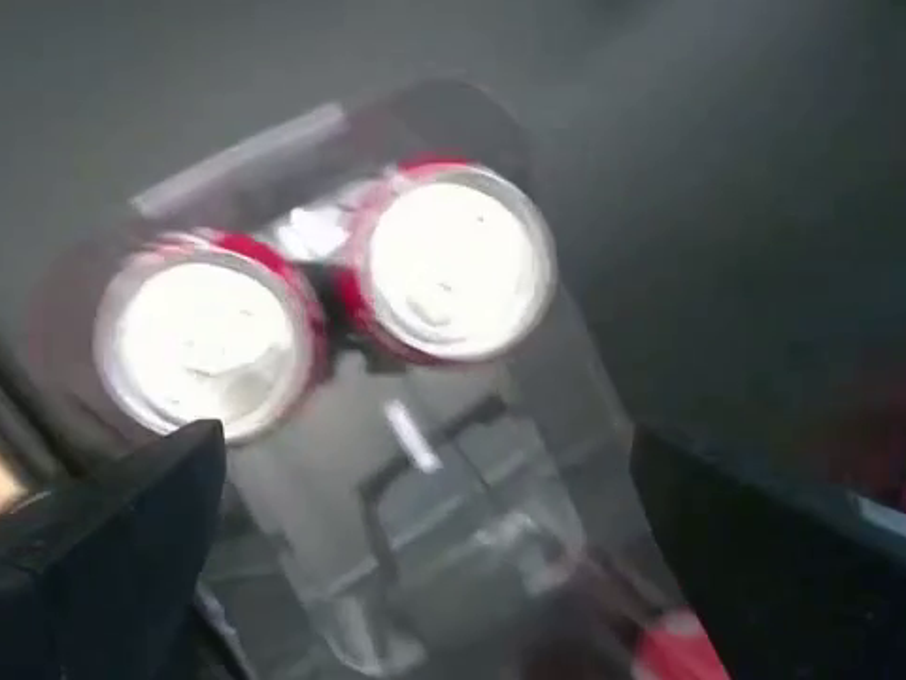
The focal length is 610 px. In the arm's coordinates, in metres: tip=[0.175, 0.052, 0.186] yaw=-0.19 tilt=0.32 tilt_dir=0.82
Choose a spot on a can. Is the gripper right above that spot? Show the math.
Can: at (210, 320)
Going straight down, the gripper lands at: (335, 359)
Gap right in the picture ≈ -0.049 m
Gap up in the picture ≈ 0.022 m
Picture right, in the arm's axes = (cos(yaw), sin(yaw)) = (cos(-0.19), sin(-0.19)) = (0.982, -0.189)
Picture up, in the arm's axes = (-sin(yaw), cos(yaw)) = (0.189, 0.982)
Move = gap right × picture right + gap up × picture up = -0.049 × (0.982, -0.189) + 0.022 × (0.189, 0.982) = (-0.044, 0.031) m
Target = tip + move = (0.175, 0.052) + (-0.044, 0.031) = (0.131, 0.083) m
Length of the move = √((-0.044)² + 0.031²) = 0.054 m
Lined up (within 0.02 m)? 0.054 ≥ 0.02, so no
